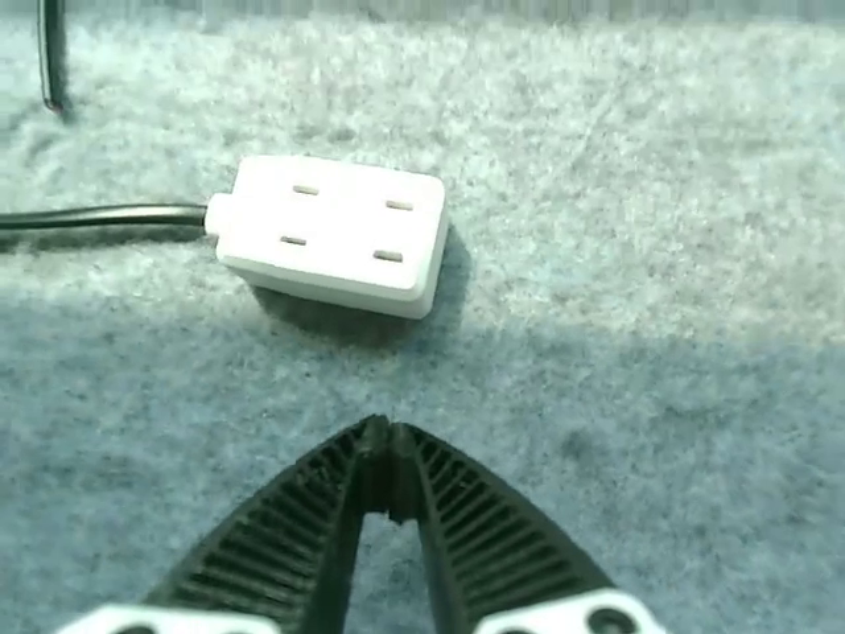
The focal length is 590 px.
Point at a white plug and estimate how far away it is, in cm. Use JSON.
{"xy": [347, 234], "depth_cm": 13.2}
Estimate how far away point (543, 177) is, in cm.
15.4
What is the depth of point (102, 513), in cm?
13.8
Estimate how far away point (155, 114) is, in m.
0.158
